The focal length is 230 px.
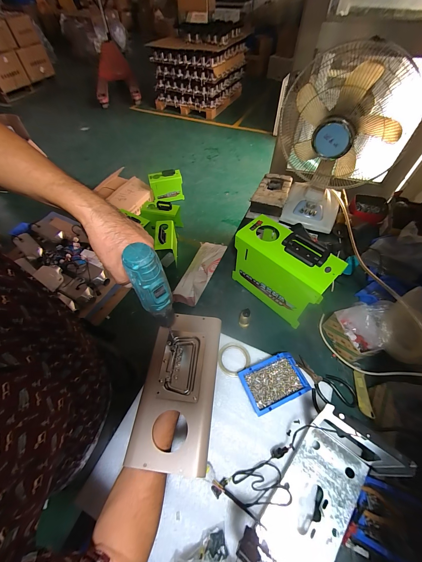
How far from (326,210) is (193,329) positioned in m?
0.974

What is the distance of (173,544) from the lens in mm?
497

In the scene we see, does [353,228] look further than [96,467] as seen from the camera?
Yes

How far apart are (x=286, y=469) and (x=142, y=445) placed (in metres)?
0.377

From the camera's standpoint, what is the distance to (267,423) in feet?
2.019

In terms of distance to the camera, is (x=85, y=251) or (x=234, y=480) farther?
(x=85, y=251)

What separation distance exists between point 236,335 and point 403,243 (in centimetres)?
71.4

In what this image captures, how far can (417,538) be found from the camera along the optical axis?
484mm

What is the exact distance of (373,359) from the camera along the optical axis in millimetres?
686

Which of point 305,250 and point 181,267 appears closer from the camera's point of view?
point 305,250

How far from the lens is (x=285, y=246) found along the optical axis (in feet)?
2.161

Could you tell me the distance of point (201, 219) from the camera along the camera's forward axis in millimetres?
2122

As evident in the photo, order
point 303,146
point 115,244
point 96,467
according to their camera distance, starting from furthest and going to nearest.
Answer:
point 303,146 > point 96,467 > point 115,244

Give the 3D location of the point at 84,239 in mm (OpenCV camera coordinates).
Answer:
(-919, -298, 1648)

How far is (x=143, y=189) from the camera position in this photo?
2.117 meters

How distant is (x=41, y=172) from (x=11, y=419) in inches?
11.22

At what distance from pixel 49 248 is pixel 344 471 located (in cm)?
200.6

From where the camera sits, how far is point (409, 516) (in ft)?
1.669

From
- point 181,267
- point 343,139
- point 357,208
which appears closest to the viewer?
point 343,139

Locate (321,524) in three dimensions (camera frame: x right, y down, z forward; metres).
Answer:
(0.228, 0.502, 0.468)

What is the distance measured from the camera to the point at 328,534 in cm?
45.7

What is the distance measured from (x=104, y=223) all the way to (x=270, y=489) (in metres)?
0.656

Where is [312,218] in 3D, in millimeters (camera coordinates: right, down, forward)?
(455, -282, 1023)
